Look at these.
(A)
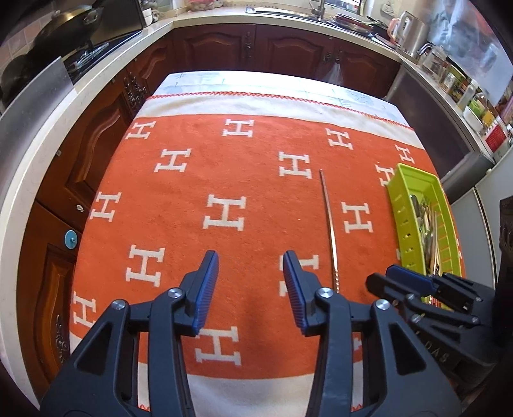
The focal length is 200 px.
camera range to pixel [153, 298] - 0.18 m
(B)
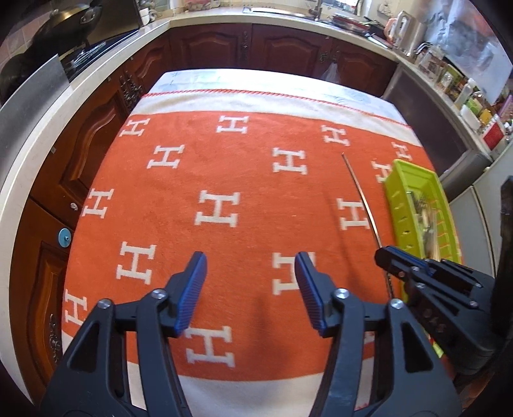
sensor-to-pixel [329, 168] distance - 0.27 m
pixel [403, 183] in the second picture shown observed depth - 0.21 m
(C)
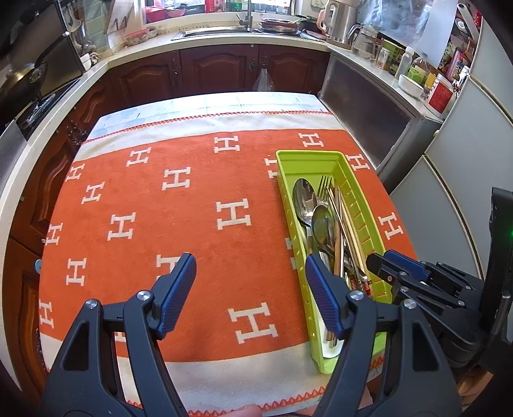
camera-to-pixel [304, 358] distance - 0.17 m
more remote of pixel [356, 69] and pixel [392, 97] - pixel [356, 69]
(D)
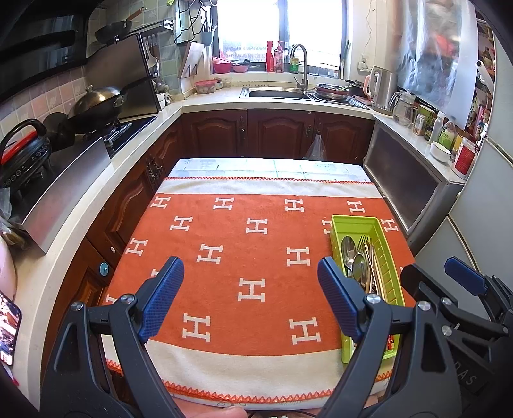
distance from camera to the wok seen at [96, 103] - 0.48 m
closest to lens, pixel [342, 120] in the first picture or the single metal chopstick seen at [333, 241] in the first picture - the single metal chopstick seen at [333, 241] in the first picture
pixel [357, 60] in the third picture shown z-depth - 0.62 m
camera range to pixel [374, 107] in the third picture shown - 0.61 m
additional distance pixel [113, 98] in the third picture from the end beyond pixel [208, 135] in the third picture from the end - 0.08 m
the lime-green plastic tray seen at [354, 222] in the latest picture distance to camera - 0.40 m
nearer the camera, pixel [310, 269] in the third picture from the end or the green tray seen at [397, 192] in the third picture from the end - pixel [310, 269] in the third picture from the end
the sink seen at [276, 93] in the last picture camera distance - 1.15 m
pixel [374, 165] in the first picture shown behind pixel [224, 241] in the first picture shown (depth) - 0.07 m
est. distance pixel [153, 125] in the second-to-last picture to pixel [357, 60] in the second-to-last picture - 0.86 m
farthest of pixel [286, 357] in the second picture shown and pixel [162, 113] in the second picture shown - pixel [162, 113] in the second picture shown
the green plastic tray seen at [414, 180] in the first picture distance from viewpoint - 0.25 m
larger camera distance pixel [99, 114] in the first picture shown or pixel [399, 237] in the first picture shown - pixel [99, 114] in the first picture shown
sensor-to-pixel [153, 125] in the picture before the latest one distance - 0.39 m
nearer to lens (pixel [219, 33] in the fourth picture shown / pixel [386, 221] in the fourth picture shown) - pixel [386, 221] in the fourth picture shown
